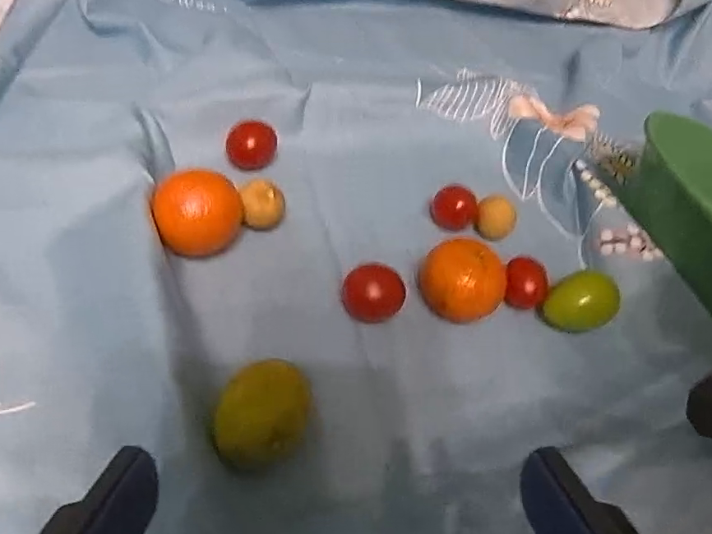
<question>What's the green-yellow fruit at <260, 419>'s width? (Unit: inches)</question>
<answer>1.3</answer>
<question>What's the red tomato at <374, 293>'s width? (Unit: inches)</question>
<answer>1.2</answer>
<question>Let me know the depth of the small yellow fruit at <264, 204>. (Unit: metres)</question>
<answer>0.253</answer>
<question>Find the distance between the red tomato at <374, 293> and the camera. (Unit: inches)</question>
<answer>8.9</answer>
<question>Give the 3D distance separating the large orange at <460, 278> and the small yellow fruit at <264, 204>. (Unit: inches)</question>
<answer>4.2</answer>
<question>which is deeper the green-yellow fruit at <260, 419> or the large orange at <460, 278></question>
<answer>large orange</answer>
